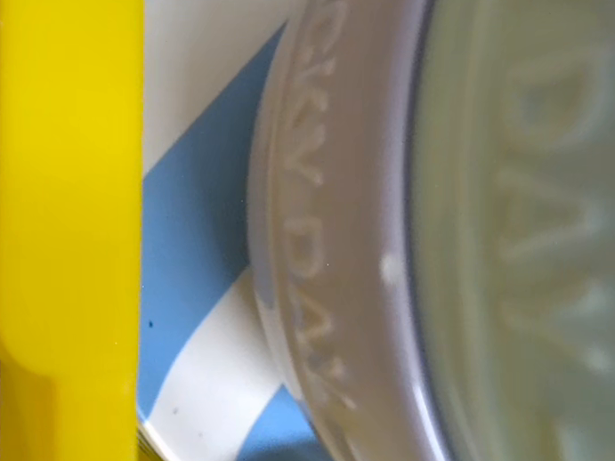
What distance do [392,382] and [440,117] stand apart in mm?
34

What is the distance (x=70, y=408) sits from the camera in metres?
0.070

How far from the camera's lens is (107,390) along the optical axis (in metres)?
0.073

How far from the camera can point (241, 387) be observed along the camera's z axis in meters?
0.144

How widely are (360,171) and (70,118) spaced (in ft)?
0.140

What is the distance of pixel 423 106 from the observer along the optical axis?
0.301 feet

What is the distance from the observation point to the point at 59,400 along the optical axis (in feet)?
0.229

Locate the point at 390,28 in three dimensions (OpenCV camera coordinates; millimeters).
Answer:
(10, -26, 95)

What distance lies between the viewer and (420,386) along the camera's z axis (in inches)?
3.57

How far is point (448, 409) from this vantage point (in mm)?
89

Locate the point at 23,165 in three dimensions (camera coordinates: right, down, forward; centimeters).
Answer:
(-3.4, -0.8, 6.8)

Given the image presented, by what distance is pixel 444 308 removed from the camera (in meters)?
0.087

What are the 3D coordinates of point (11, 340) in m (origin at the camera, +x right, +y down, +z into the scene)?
(-0.036, 0.013, 0.067)

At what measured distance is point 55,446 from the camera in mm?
70
